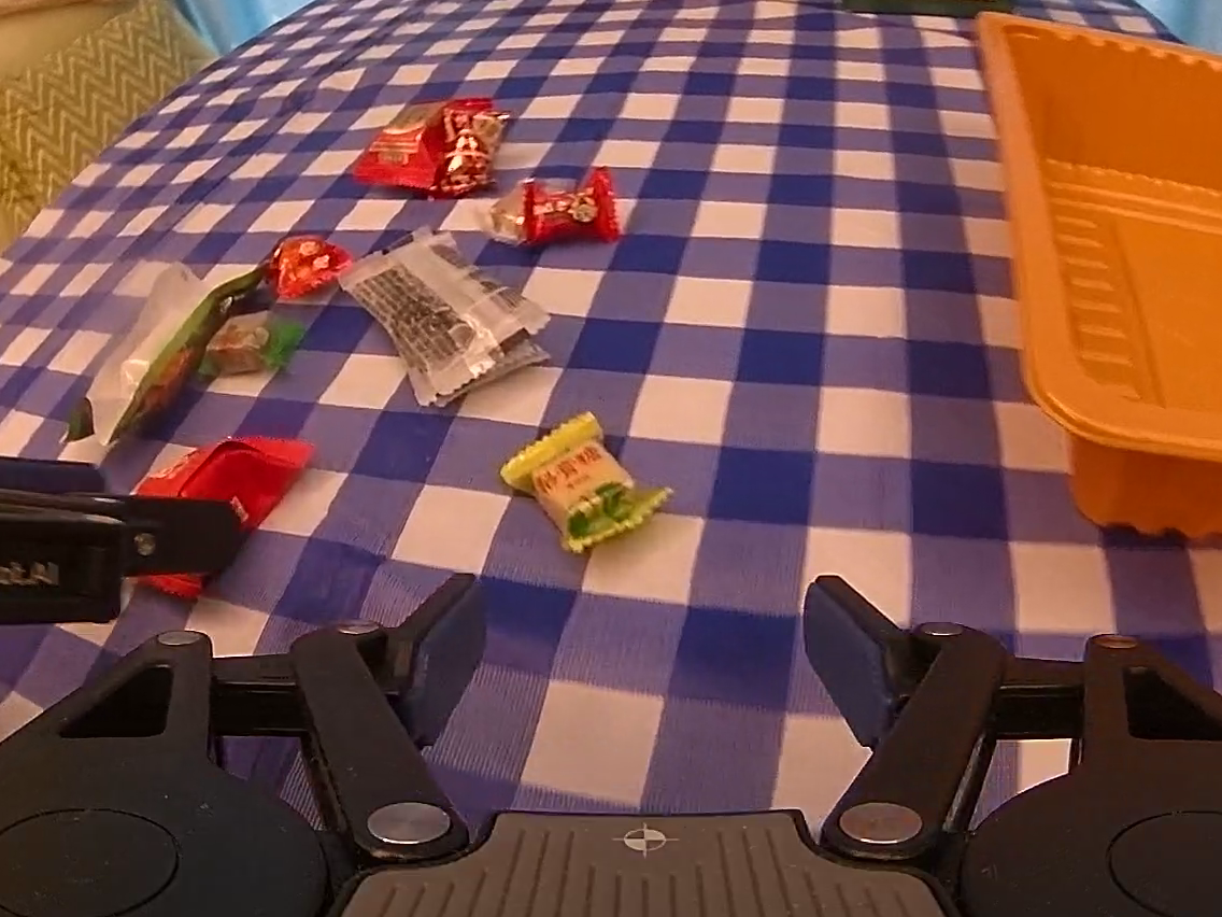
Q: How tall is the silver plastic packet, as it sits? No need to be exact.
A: It's 21 mm tall.
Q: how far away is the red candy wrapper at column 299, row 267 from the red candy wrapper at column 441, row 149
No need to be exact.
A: Roughly 100 mm.
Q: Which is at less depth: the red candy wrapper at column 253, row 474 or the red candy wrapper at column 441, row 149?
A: The red candy wrapper at column 253, row 474 is nearer the lens.
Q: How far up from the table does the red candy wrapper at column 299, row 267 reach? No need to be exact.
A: It's 17 mm tall.
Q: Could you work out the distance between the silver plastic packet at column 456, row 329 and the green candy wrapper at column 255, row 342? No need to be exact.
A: The distance is about 85 mm.
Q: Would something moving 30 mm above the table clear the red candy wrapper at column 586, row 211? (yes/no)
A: yes
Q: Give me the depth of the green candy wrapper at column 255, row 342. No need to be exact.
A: Close to 274 mm.
